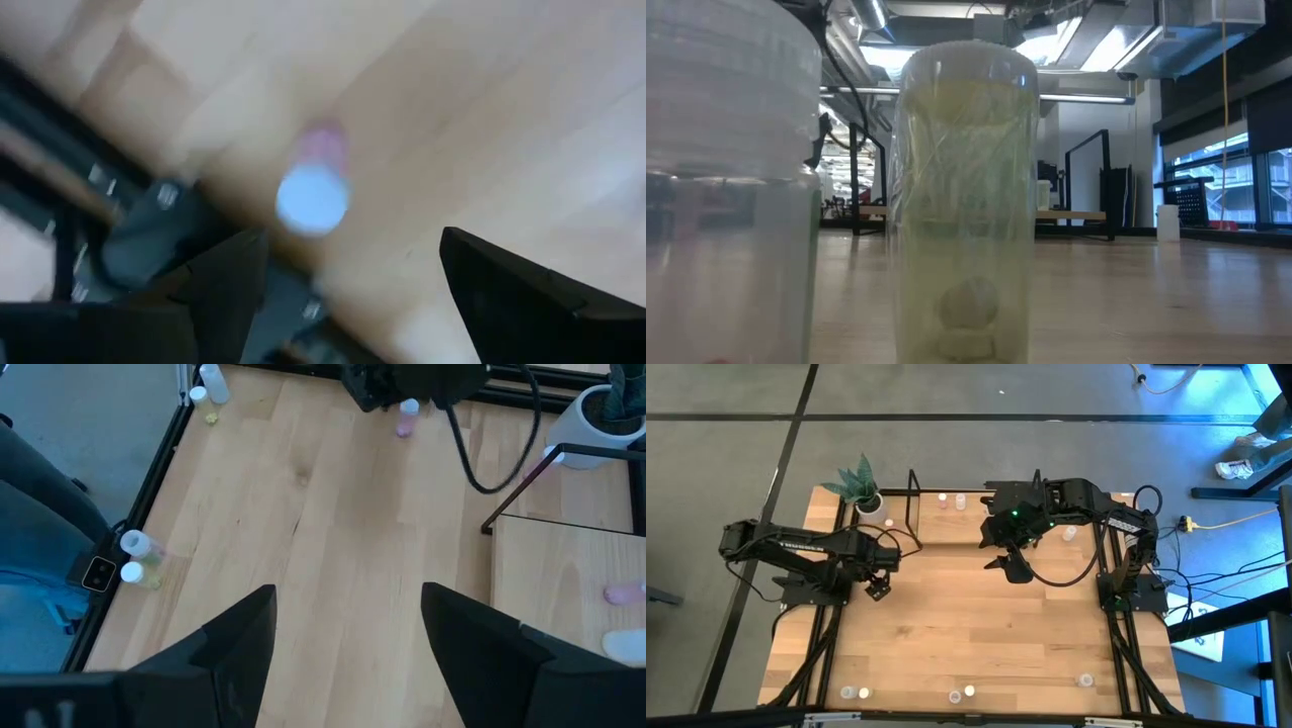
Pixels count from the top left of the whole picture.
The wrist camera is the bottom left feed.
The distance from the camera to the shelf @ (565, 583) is 0.404 meters.
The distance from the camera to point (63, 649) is 1.306 meters.
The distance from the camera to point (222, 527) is 0.501 meters.
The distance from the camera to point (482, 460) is 0.518 meters.
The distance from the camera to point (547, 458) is 0.337 meters.
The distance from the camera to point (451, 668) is 0.090 meters.
